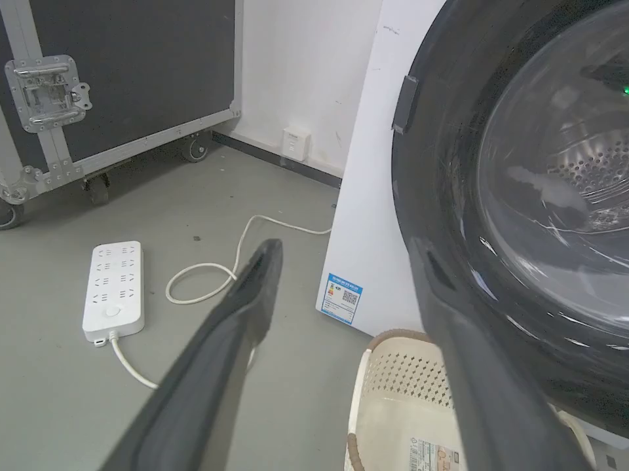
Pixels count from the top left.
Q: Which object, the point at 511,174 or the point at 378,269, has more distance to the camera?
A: point at 378,269
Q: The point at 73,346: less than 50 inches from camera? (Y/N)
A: Y
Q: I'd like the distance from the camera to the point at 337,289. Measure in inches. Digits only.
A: 23.7
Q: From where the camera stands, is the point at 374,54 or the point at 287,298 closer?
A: point at 374,54
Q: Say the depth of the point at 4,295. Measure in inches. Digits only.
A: 25.7
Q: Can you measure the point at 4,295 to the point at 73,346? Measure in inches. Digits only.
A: 8.0
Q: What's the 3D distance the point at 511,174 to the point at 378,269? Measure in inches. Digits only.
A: 9.8
